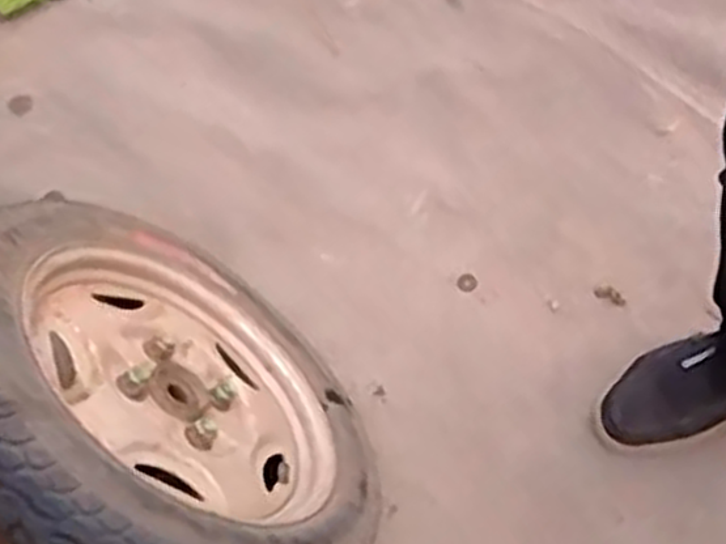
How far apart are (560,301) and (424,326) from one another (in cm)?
15.7

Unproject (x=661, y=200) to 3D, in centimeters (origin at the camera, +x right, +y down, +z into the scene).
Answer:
(35.3, -8.4, 115.5)

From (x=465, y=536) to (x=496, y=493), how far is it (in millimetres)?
55

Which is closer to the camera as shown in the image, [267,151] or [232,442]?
[232,442]

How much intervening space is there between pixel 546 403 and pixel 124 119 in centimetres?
65.1

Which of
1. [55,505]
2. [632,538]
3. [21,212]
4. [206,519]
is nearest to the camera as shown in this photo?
[55,505]

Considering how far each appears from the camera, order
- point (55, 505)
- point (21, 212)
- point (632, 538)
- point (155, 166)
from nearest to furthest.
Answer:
point (55, 505) < point (21, 212) < point (632, 538) < point (155, 166)

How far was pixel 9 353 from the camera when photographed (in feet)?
2.434

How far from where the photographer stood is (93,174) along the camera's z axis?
4.164 ft

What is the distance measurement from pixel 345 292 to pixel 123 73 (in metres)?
0.439

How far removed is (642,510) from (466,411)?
0.693 ft

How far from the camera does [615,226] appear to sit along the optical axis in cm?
115.5

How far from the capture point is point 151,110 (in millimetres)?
1320

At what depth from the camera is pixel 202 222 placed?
1238 millimetres

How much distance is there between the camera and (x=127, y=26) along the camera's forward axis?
4.541 feet

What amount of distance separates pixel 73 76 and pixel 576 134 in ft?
2.139

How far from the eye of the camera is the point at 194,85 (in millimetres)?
1331

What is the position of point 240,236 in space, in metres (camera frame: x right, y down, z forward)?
(-0.145, -0.043, 1.225)

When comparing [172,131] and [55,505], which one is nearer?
[55,505]

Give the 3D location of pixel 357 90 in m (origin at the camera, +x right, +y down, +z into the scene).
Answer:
(-0.004, -0.235, 1.311)

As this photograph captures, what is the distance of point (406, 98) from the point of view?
1304 mm

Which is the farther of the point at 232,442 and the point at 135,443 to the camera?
the point at 232,442

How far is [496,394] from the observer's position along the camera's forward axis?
3.521ft
